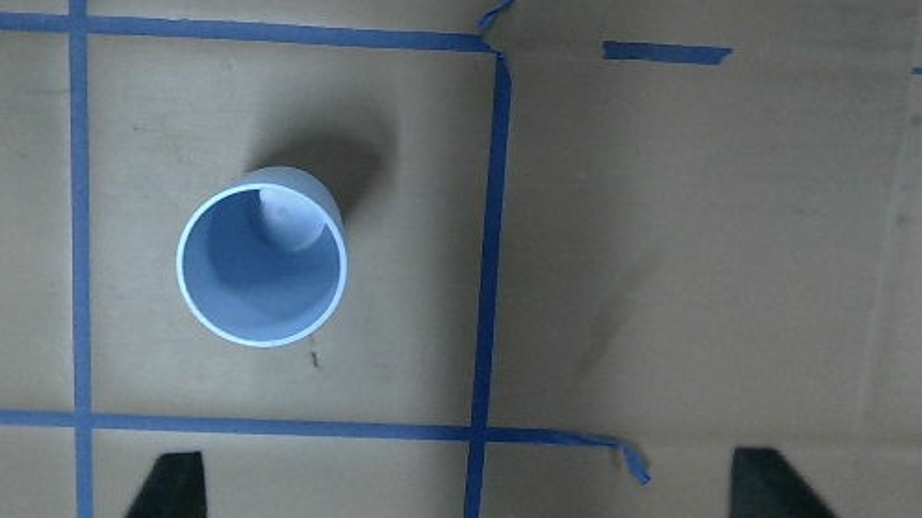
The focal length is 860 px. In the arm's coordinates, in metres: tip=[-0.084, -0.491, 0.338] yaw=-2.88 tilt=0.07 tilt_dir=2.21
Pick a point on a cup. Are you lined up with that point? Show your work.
Cup: pixel (262, 249)
Going straight down, the gripper lands at: (411, 148)
Gap right in the image ≈ -0.088 m
Gap up in the image ≈ -0.058 m
Image right, in the arm's axes = (cos(yaw), sin(yaw)) = (cos(-2.88), sin(-2.88)) = (-0.966, -0.259)
Image up, in the arm's axes = (-sin(yaw), cos(yaw)) = (0.259, -0.966)
Move = gap right × image right + gap up × image up = -0.088 × (-0.966, -0.259) + (-0.058) × (0.259, -0.966) = (0.070, 0.079) m
New position = tip + move = (-0.084, -0.491) + (0.070, 0.079) = (-0.014, -0.412) m
Distance to move = √(0.070² + 0.079²) = 0.106 m
Lined up (within 0.02 m)? 0.106 ≥ 0.02, so no
